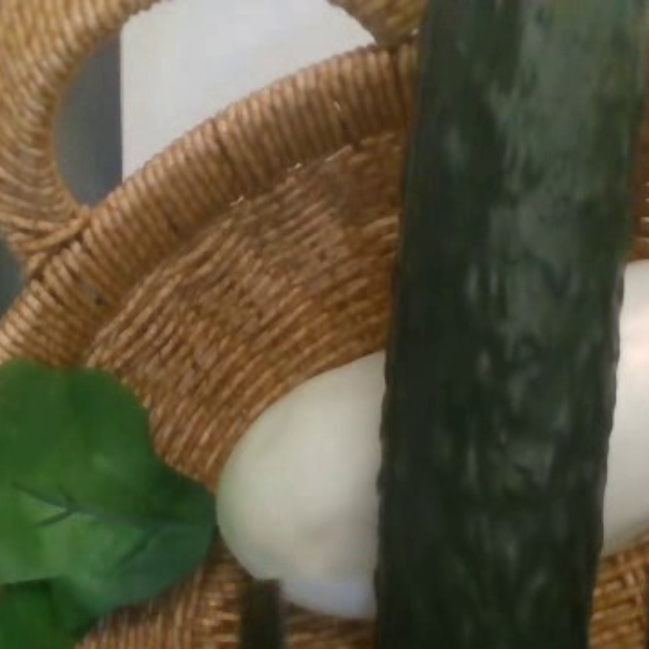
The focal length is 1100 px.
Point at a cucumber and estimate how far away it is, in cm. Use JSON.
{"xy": [516, 214], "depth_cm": 17.4}
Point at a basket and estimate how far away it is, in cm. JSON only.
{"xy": [225, 278], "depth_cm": 27.7}
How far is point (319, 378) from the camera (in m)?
0.243
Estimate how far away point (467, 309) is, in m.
0.177
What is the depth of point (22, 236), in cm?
24.6
